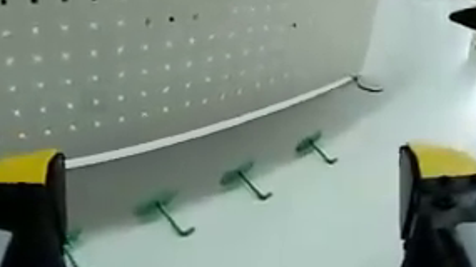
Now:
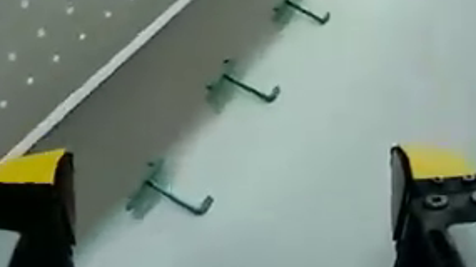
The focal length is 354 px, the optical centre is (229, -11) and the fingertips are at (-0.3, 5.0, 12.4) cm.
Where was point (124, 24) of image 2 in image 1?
[107, 136]
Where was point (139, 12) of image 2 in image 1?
[121, 134]
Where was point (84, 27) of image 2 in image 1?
[76, 122]
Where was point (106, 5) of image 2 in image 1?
[98, 117]
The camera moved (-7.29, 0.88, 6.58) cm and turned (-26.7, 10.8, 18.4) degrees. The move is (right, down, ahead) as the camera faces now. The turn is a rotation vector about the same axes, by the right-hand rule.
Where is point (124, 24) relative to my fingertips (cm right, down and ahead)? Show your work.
Same point in image 1: (107, 136)
Lens distortion: large, but it has little effect on this depth
Without the rotation = (107, 136) rotated by (26.7, -10.8, -18.4) degrees = (70, 10)
Parallax in x = 70 - 124 = -54 px
Pixels from centre = 70 - 229 = -159 px
Depth = (focal length * move right - pixels from centre * move ahead) / parallax = (354 * (-7.29) - (-159) * 6.58) / (-54) = (-2580.66 - (-1046.22)) / (-54) = -1534.44 / (-54) = 28.4 cm
Right of the camera ≈ -8.7 cm
Down from the camera ≈ 2.9 cm
From the fingertips = (right, down, depth) - fingertips = (-8.7, 2.9, 28.4) - (-0.3, 5.0, 12.4) = (-8.4, -2.1, 16.0) cm
Is that point where the fingertips would close? no
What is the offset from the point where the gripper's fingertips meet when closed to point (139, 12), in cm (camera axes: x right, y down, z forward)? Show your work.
Same point in image 1: (121, 134)
Lens distortion: large, but it has little effect on this depth
Without the rotation = (121, 134) rotated by (26.7, -10.8, -18.4) degrees = (83, 3)
Parallax in x = 83 - 139 = -56 px
Pixels from centre = 83 - 229 = -146 px
Depth = (focal length * move right - pixels from centre * move ahead) / parallax = (354 * (-7.29) - (-146) * 6.58) / (-56) = (-2580.66 - (-960.68)) / (-56) = -1619.98 / (-56) = 28.9 cm
Right of the camera ≈ -7.5 cm
Down from the camera ≈ 2.0 cm
From the fingertips = (right, down, depth) - fingertips = (-7.5, 2.0, 28.9) - (-0.3, 5.0, 12.4) = (-7.2, -3.0, 16.5) cm
Is that point where the fingertips would close? no
